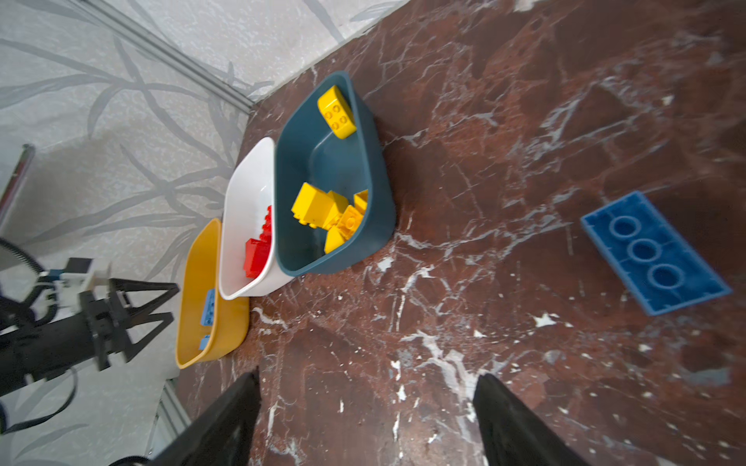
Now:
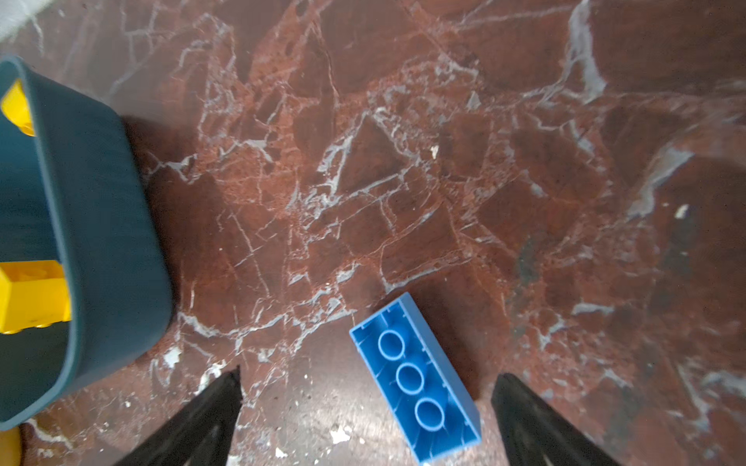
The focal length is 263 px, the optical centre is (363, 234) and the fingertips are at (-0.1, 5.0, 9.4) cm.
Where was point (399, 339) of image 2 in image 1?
[633, 222]
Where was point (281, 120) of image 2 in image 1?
[508, 97]
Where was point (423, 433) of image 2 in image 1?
[657, 292]
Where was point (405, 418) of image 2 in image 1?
[640, 282]
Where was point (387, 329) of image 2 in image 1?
[621, 215]
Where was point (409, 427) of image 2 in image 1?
[644, 288]
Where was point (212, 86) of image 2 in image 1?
[449, 84]
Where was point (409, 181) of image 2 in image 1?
[638, 124]
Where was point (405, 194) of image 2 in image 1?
[633, 134]
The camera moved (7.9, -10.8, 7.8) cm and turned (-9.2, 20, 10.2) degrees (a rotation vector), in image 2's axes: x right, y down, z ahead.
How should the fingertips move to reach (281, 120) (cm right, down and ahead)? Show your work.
Same point in image 1: (508, 97)
Lens distortion: small
Corrected for the turn = (508, 97) rotated by (9.2, -20, -10.2) degrees = (384, 41)
Shift in x = 384 - 281 = 103 px
Pixels from centre = 384 - 363 = 21 px
Depth = (focal length * move right - pixels from centre * move ahead) / shift = (263 * 7.9 - 21 * 7.8) / 103 = (2077.7 - 163.8) / 103 = 1913.9 / 103 = 18.6 cm
Right of the camera ≈ -5.8 cm
Down from the camera ≈ -7.6 cm
From the fingertips = (right, down, depth) - fingertips = (-5.8, -7.6, 18.6) - (-0.1, 5.0, 9.4) = (-5.7, -12.6, 9.2) cm
Between the fingers? no
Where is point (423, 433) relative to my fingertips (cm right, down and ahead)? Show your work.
Same point in image 1: (657, 292)
Lens distortion: small
Corrected for the turn = (657, 292) rotated by (9.2, -20, -10.2) degrees = (504, 207)
Shift in y = 207 - 433 = -226 px
Pixels from centre = 207 - 234 = -27 px
Depth = (focal length * move down - pixels from centre * move ahead) / shift = (263 * (-10.8) - (-27) * 7.8) / (-226) = (-2840.4 - (-210.6)) / (-226) = -2629.8 / (-226) = 11.6 cm
Right of the camera ≈ 2.7 cm
Down from the camera ≈ 8.2 cm
From the fingertips = (right, down, depth) - fingertips = (2.7, 8.2, 11.6) - (-0.1, 5.0, 9.4) = (2.8, 3.2, 2.2) cm
Between the fingers? no
